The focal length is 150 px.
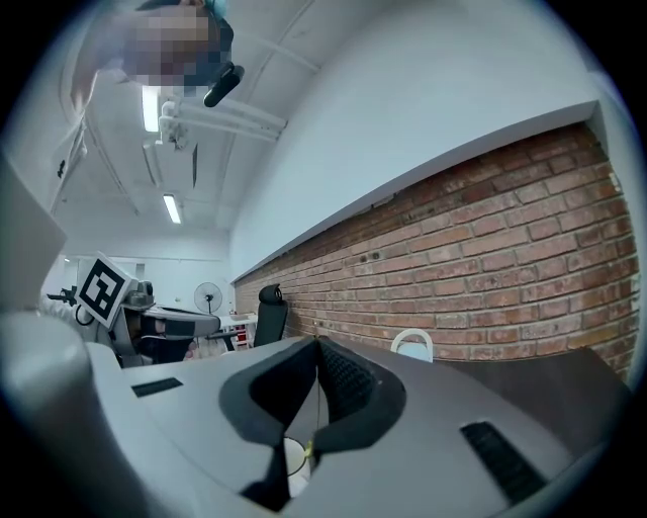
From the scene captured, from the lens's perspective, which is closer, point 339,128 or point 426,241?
point 426,241

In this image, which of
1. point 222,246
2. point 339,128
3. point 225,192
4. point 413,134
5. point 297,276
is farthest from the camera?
point 222,246

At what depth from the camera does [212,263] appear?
3753mm

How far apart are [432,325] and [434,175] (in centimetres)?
57.4

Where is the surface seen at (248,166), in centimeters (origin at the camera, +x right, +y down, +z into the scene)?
(-125.4, -156.8, 220.3)

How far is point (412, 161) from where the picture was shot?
417 mm

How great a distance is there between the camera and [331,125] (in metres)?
0.756

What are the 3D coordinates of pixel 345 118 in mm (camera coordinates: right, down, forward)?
(127, -775, 664)

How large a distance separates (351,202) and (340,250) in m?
0.307

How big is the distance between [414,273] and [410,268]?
26 mm

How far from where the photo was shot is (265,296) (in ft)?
4.298

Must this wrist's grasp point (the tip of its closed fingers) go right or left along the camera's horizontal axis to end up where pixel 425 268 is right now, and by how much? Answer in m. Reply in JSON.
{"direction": "right", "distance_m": 0.395}

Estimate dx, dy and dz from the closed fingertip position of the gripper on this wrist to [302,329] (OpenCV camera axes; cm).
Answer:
(-14.6, 49.9, 102.3)

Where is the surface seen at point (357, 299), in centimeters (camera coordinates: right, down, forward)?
(17.9, 20.9, 75.4)

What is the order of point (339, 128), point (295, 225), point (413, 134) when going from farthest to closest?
point (295, 225) → point (339, 128) → point (413, 134)

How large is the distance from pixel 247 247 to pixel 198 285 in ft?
8.723

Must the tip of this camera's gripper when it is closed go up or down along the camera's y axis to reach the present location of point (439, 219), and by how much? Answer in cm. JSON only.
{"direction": "up", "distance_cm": 20.0}

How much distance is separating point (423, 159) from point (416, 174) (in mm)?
63

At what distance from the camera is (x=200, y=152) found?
171.5 centimetres

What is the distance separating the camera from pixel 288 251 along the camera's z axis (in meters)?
1.373

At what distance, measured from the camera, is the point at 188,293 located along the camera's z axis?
10.490ft

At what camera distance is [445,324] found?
43.2 centimetres

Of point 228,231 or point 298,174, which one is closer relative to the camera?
point 298,174

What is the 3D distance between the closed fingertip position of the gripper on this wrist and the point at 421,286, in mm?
566

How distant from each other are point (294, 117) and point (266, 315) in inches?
76.53

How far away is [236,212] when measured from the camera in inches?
136.35
